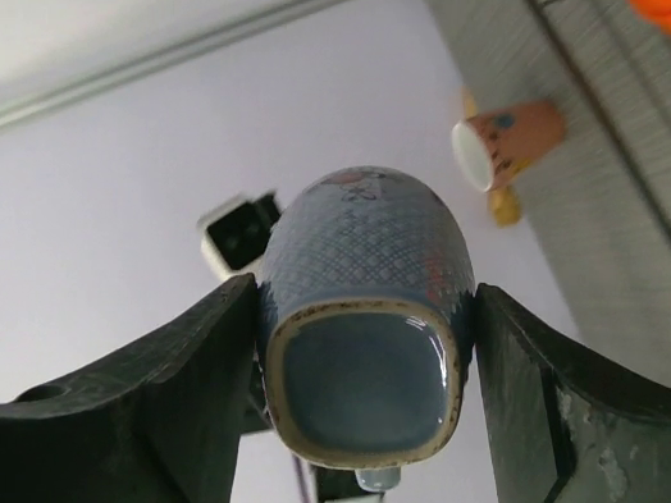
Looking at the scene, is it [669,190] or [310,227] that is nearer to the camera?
[310,227]

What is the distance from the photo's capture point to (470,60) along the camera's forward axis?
0.736m

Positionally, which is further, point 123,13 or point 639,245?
point 123,13

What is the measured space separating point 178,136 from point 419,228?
30.34 inches

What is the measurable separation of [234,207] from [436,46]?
61.3 cm

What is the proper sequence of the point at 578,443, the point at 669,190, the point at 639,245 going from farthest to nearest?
the point at 639,245, the point at 669,190, the point at 578,443

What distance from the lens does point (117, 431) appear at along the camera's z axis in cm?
6.5

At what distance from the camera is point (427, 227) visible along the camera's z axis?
139 mm

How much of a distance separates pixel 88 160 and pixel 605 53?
0.708 meters

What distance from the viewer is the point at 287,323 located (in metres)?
0.118

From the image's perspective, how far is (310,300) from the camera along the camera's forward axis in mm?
118

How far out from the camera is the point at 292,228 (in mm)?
147

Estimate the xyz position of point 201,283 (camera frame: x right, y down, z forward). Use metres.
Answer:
(-0.196, 0.047, 0.838)

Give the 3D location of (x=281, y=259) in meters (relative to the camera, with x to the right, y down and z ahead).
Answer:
(-0.013, 0.002, 0.138)

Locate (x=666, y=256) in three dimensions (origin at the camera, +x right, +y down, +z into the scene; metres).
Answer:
(0.320, 0.005, 0.511)

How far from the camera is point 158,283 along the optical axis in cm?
83.5

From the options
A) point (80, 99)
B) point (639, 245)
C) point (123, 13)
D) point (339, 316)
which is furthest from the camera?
point (80, 99)

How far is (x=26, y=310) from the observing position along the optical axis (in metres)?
0.827

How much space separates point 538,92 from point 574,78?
0.245 ft

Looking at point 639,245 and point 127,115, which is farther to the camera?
point 127,115

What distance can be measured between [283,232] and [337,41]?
0.784 meters

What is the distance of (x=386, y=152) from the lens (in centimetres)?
85.9

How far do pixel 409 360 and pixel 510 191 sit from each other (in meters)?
0.757
